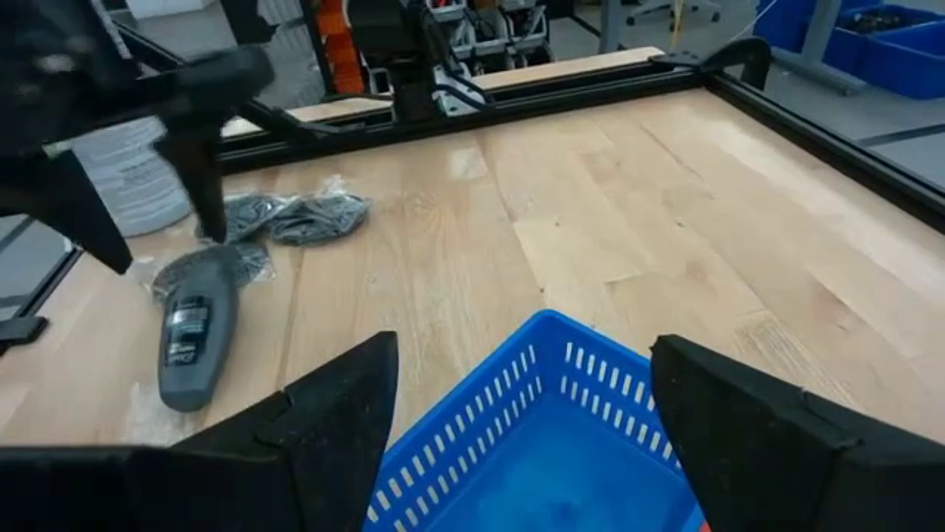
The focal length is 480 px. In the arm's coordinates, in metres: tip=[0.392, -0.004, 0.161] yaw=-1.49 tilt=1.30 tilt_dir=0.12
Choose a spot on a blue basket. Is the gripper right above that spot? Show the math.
Blue basket: at (547, 442)
Where the gripper would land: below the image
Gap right in the image ~ 0.008 m
Gap up in the image ~ 0.078 m
Image right, in the arm's axes = (cos(yaw), sin(yaw)) = (cos(-1.49), sin(-1.49)) = (0.081, -0.997)
Image up, in the arm's axes = (-sin(yaw), cos(yaw)) = (0.997, 0.081)
Move = gap right * image right + gap up * image up = 0.008 * (0.081, -0.997) + 0.078 * (0.997, 0.081) = (0.078, -0.002) m
Goal = tip + move = (0.392, -0.004) + (0.078, -0.002) = (0.470, -0.006) m
Distance to move = sqrt(0.078**2 + (-0.002)**2) = 0.078 m
Lined up (within 0.02 m)? 0.078 >= 0.02, so no
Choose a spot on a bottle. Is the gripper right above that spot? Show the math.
Bottle: at (194, 340)
Where the gripper would land: below the image
Gap right in the image ~ -0.219 m
Gap up in the image ~ 0.151 m
Image right, in the arm's axes = (cos(yaw), sin(yaw)) = (cos(-1.49), sin(-1.49)) = (0.081, -0.997)
Image up, in the arm's axes = (-sin(yaw), cos(yaw)) = (0.997, 0.081)
Move = gap right * image right + gap up * image up = -0.219 * (0.081, -0.997) + 0.151 * (0.997, 0.081) = (0.133, 0.231) m
Goal = tip + move = (0.392, -0.004) + (0.133, 0.231) = (0.525, 0.227) m
Distance to move = sqrt(0.133**2 + 0.231**2) = 0.267 m
Lined up (within 0.02 m)? 0.267 >= 0.02, so no
